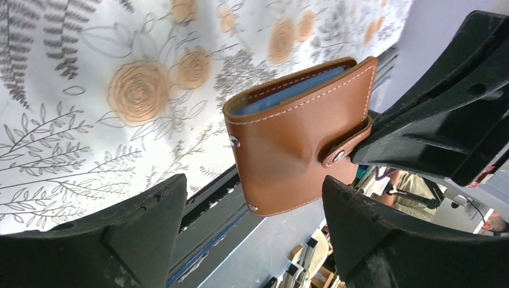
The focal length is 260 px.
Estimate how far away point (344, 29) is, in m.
0.346
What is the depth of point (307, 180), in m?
0.161
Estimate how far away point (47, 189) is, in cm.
13.8
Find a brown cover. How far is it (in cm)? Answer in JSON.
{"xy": [294, 136], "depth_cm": 13.1}
